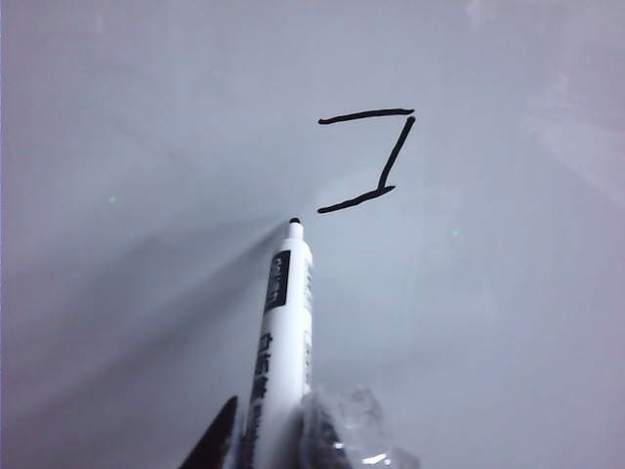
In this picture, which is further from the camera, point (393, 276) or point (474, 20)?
point (393, 276)

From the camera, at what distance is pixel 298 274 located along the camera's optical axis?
133mm

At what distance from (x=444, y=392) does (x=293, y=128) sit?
137mm

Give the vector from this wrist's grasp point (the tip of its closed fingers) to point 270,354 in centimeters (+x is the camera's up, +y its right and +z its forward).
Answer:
(0.8, -0.3, 1.2)

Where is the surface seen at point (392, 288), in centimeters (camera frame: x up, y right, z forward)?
(-2.4, 3.2, 19.1)

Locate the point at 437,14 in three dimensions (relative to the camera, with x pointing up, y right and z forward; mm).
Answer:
(73, 40, 149)

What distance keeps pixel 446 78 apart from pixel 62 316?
18.2 cm

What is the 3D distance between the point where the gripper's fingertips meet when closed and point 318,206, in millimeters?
100

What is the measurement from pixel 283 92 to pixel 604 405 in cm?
19.3

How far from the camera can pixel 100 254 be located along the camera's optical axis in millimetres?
192

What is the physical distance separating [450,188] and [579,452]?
14.4 centimetres

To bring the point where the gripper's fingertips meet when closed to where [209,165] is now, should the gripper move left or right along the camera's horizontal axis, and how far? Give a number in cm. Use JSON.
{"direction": "left", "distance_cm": 3.5}

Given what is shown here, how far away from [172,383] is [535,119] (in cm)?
18.1

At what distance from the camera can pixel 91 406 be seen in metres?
0.194

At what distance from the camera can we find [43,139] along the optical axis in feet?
0.596

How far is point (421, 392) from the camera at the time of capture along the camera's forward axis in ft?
0.679

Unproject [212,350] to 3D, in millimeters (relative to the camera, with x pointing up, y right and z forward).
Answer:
(-52, -47, 199)

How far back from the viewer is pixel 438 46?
153 millimetres

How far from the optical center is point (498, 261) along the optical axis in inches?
7.14

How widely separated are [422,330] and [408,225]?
50mm

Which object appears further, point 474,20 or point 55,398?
point 55,398

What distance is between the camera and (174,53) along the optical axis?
0.548 ft

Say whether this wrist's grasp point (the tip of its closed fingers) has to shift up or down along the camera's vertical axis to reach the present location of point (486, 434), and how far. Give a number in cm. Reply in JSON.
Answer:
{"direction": "down", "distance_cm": 5.8}

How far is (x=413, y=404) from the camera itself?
209 millimetres
